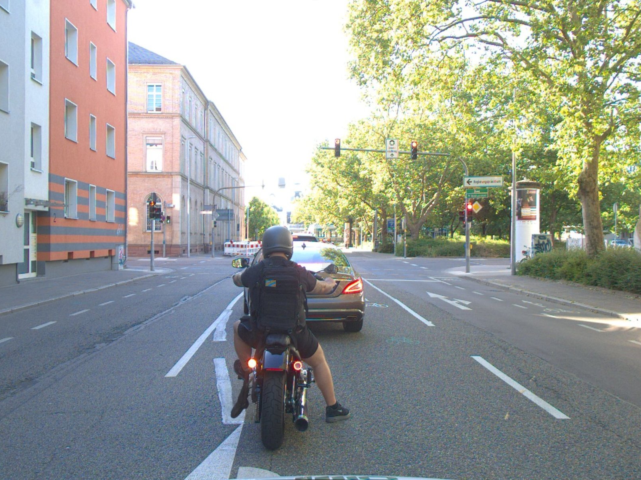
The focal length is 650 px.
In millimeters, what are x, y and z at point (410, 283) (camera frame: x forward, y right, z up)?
(23044, 3201, -1463)

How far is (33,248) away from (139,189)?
2714 centimetres

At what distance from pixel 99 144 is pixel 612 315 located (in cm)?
2094

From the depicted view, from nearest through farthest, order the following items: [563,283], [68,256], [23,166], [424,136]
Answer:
[23,166] < [563,283] < [68,256] < [424,136]

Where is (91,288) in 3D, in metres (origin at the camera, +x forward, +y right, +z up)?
(19.31, -6.85, -1.39)

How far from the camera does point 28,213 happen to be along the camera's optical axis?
2099 cm

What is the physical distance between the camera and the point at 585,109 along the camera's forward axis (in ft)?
64.1

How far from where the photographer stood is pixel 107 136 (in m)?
28.2

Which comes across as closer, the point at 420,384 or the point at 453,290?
the point at 420,384

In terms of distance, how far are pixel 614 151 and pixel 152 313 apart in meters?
16.6

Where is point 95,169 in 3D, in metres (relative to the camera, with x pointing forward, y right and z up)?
(26.36, -9.23, 2.78)

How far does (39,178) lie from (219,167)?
48.4 m

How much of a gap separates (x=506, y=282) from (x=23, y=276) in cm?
1618

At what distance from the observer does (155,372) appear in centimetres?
745

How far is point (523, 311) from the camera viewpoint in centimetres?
1447

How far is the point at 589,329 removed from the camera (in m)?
11.5

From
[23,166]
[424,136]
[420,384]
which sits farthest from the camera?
[424,136]

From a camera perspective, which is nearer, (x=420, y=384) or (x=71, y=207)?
(x=420, y=384)

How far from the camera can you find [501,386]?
6.91 meters

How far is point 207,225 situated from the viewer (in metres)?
60.4

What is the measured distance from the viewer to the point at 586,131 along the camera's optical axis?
69.6ft

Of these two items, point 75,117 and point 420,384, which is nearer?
point 420,384

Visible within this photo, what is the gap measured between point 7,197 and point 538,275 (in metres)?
18.5
